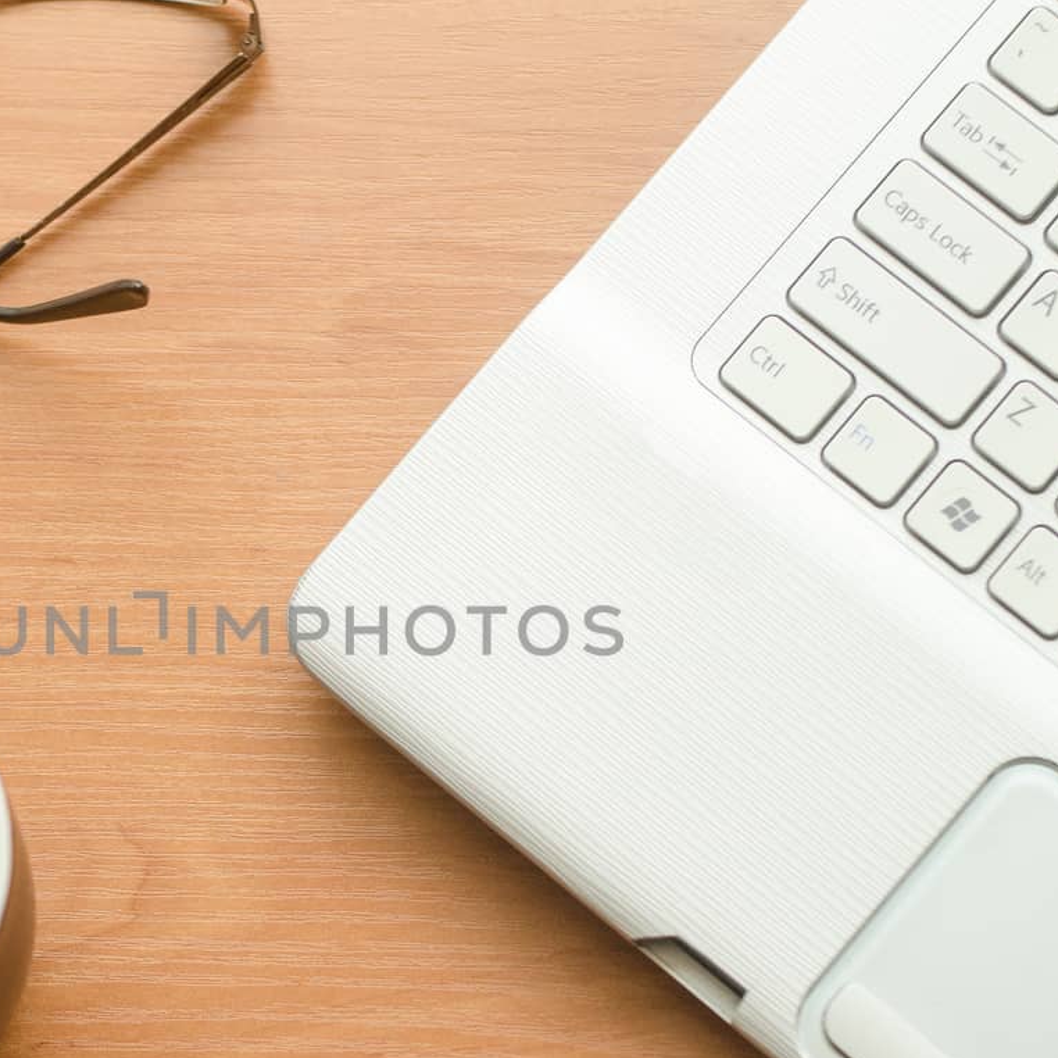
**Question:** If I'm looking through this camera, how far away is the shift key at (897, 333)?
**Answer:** approximately 41.3 cm

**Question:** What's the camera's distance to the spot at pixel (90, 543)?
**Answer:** approximately 44.7 cm

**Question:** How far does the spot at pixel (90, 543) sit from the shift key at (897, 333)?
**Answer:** approximately 16.0 cm

